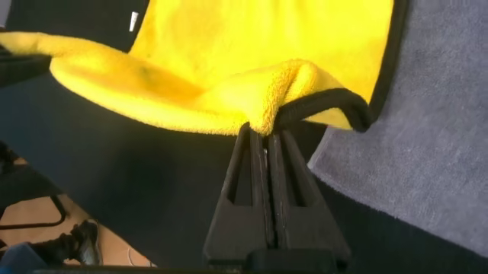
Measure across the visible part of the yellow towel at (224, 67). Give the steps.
True size ≈ 25.9 cm
Endpoints: (50, 67), (379, 67)
Apparent size = 379 − 50 = 329 px
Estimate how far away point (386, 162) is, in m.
0.200
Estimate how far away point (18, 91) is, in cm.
43.9
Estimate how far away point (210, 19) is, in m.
0.271
